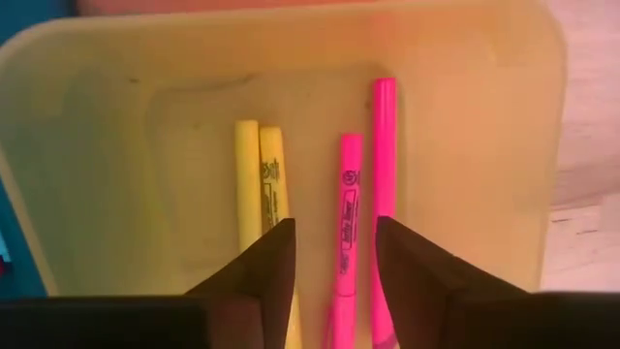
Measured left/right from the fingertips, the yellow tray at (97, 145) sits 0.093 metres to the left.
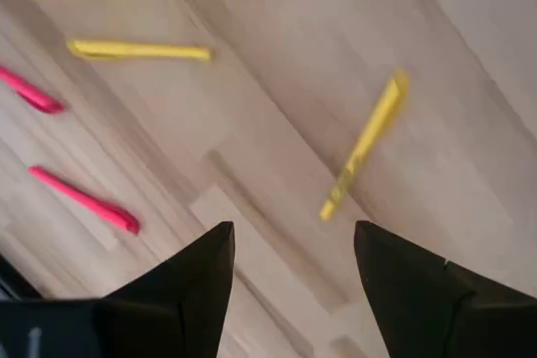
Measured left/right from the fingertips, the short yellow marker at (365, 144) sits 0.070 metres to the right.
